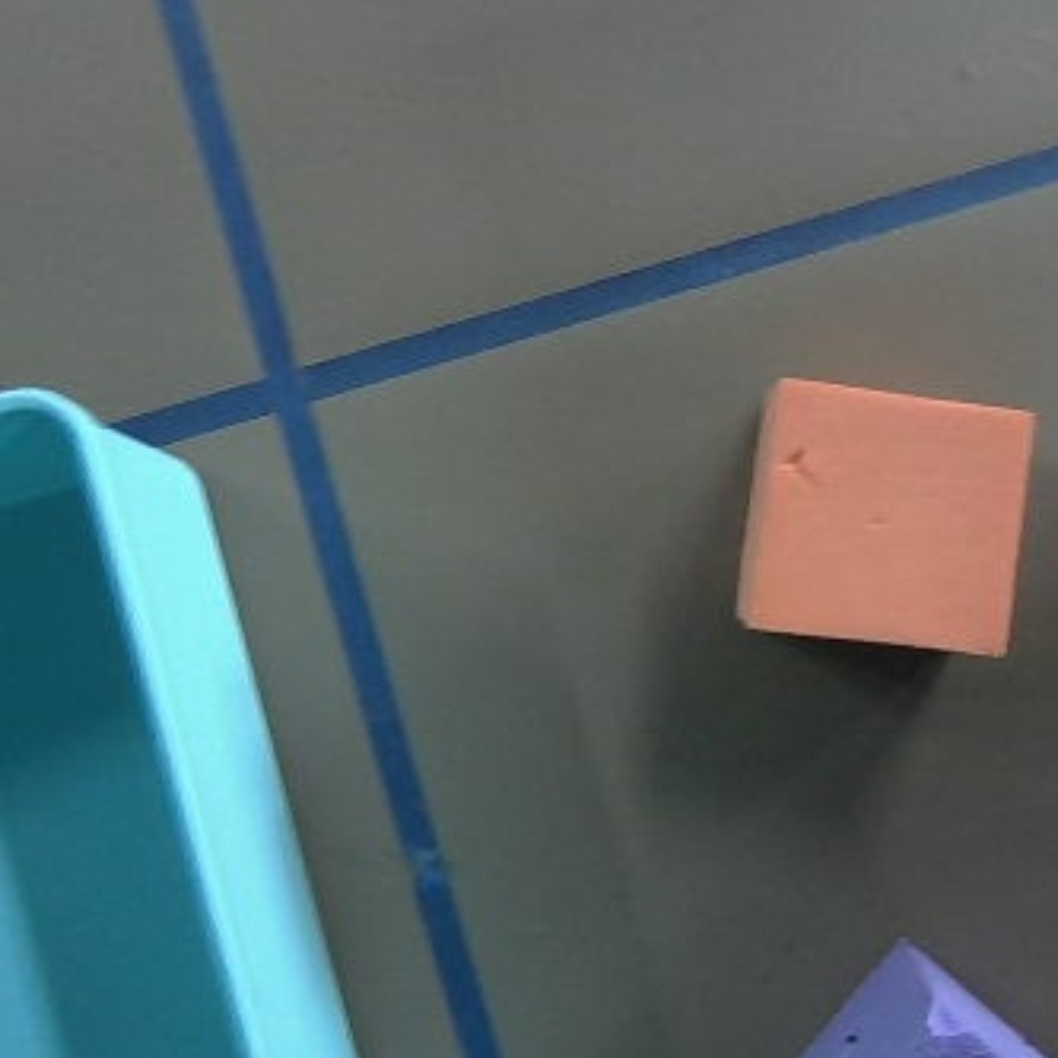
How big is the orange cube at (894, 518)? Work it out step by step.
Physical size ≈ 6.4 cm
Opposite edges: (752, 501), (1017, 534)
Size in the image = √((1017 - 752)² + (534 - 501)²) = 267 px
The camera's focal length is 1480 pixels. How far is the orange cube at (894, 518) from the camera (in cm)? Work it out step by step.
Depth = focal length × physical size / size in the image = 1480 × 6.4 / 267 = 35.5 cm
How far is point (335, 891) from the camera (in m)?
0.401
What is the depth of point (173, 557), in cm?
34.7
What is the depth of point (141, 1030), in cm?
39.5
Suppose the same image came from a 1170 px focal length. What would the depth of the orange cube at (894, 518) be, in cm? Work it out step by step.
Depth = focal length × physical size / size in the image = 1170 × 6.4 / 267 = 28.0 cm
